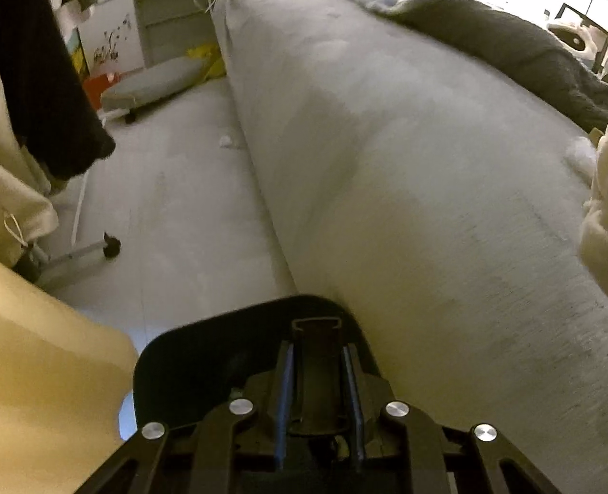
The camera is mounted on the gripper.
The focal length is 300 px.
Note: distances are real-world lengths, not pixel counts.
- From the spot at (x=176, y=149), how far is the spot at (x=325, y=200)?
- ~729 millimeters
- The spot at (x=333, y=297) — depth?
- ~289 millimeters
- camera-to-spot at (x=169, y=54) minus camera-to-spot at (x=176, y=149)?
- ~420 millimeters
- Is it the spot at (x=312, y=61) or the spot at (x=362, y=80) that's closer to the camera?
- the spot at (x=362, y=80)
- distance from camera to the spot at (x=163, y=195)?
- ~706 millimeters
